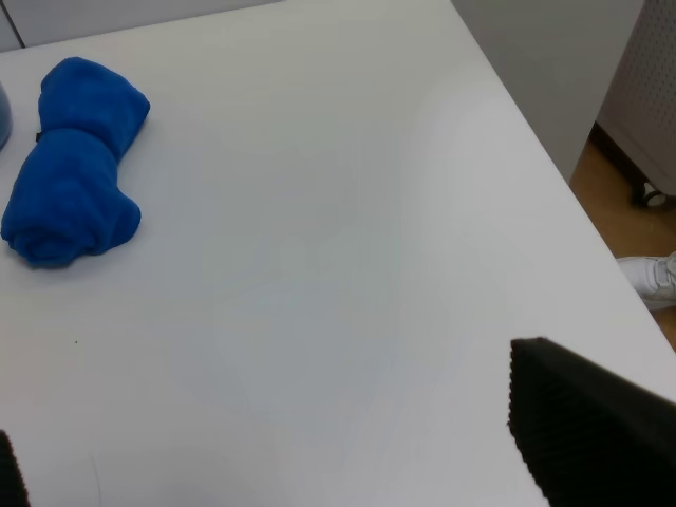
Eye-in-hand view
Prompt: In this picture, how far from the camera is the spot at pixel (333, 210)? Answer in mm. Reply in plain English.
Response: The spot at pixel (333, 210) appears at a camera distance of 398 mm.

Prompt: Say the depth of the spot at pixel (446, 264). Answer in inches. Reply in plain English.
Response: The spot at pixel (446, 264) is at a depth of 14.5 in.

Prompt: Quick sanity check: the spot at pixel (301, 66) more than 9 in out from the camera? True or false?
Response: true

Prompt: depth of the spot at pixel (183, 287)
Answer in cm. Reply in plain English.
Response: From where the picture was taken, the spot at pixel (183, 287) is about 37.1 cm away.

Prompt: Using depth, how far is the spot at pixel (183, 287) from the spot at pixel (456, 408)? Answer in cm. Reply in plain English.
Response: Straight-line distance, the spot at pixel (183, 287) to the spot at pixel (456, 408): 16.9 cm.

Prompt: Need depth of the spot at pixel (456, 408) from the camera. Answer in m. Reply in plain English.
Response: In this image, the depth of the spot at pixel (456, 408) is roughly 0.313 m.

